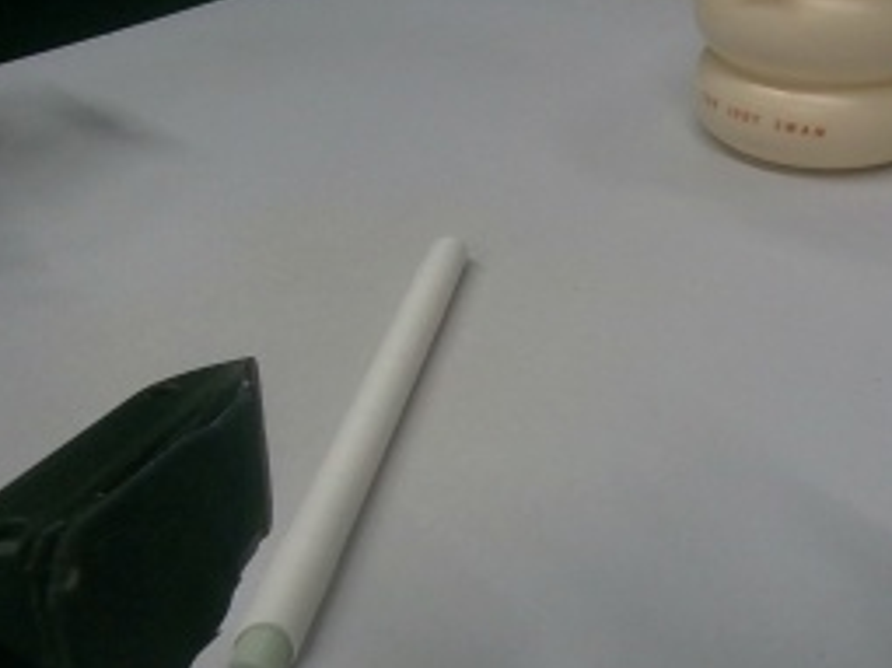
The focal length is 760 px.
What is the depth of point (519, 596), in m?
0.160
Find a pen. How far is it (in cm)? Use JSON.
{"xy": [358, 452], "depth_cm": 18.4}
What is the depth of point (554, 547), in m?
0.168
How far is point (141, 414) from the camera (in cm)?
7.2
